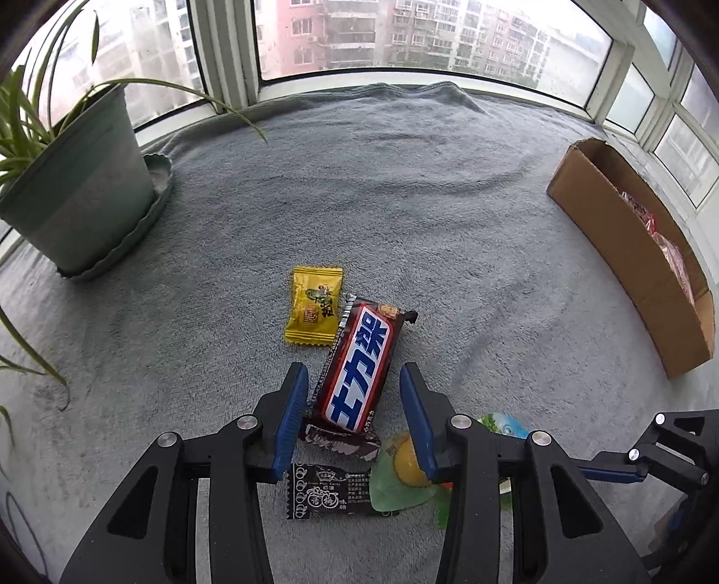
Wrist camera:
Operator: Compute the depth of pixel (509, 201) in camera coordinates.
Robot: That's 20.2 centimeters.
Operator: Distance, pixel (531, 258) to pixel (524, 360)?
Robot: 8.2 centimeters
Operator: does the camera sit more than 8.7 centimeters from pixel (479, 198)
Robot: yes
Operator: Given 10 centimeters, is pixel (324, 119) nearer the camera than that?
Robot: no
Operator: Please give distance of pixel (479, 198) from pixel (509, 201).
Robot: approx 3.2 centimeters
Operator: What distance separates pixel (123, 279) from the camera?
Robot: Looks like 15.2 centimeters.
